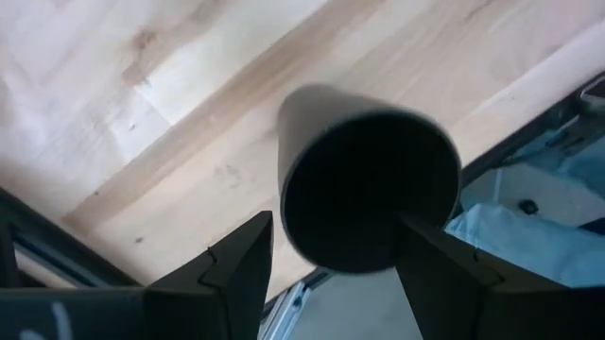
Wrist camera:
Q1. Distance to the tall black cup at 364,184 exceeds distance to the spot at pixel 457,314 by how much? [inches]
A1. Seen from the camera, the tall black cup at 364,184 lies further off than the spot at pixel 457,314 by about 4.7 inches.

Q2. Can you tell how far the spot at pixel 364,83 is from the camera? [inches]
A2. The range from the camera to the spot at pixel 364,83 is 9.2 inches.

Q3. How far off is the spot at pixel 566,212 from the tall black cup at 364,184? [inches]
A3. The actual distance between the tall black cup at 364,184 and the spot at pixel 566,212 is close to 63.9 inches.

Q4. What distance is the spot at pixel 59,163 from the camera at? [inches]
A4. The range from the camera to the spot at pixel 59,163 is 8.8 inches.

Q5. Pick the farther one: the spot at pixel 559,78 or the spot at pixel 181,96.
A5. Looking at the spot at pixel 559,78 and the spot at pixel 181,96, the one further back is the spot at pixel 559,78.

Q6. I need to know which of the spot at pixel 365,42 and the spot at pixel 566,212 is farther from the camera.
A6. Depth comparison of the spot at pixel 365,42 and the spot at pixel 566,212: the farther is the spot at pixel 566,212.

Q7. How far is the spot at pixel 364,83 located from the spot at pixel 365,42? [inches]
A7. The distance from the spot at pixel 364,83 to the spot at pixel 365,42 is 1.2 inches.

